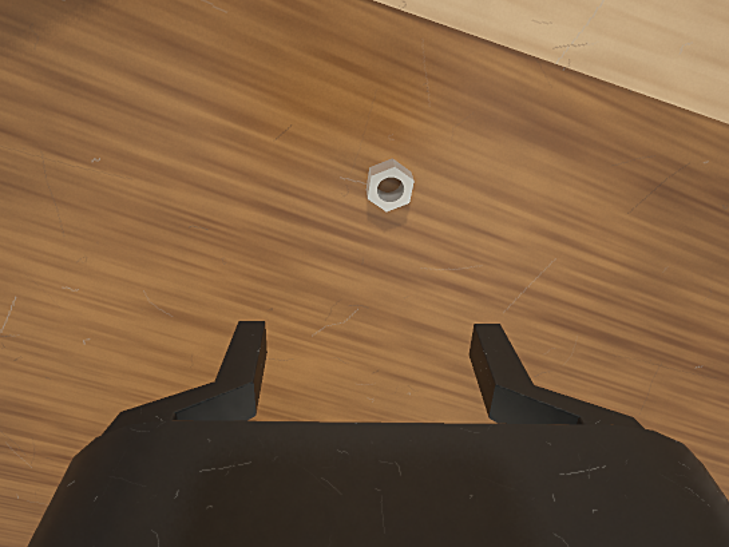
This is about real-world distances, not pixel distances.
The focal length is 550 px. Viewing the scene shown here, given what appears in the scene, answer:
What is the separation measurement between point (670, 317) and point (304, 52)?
0.20 m

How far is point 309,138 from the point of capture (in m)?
0.20

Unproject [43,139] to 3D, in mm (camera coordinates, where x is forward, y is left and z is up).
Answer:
(192, 117, 49)

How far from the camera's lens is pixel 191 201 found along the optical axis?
0.686 ft

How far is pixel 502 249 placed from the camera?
0.23 metres

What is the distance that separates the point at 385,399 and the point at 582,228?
0.402ft

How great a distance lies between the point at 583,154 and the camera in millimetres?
209

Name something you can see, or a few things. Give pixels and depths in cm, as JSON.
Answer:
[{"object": "nut", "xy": [395, 195], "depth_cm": 20.9}]

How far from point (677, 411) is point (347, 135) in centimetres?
22.6

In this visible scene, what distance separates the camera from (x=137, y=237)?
216 millimetres

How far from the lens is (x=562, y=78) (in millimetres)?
193

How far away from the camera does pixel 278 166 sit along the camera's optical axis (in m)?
0.20

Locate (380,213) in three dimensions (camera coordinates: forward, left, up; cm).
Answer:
(21.8, -0.6, 2.4)

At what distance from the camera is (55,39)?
17.3 cm
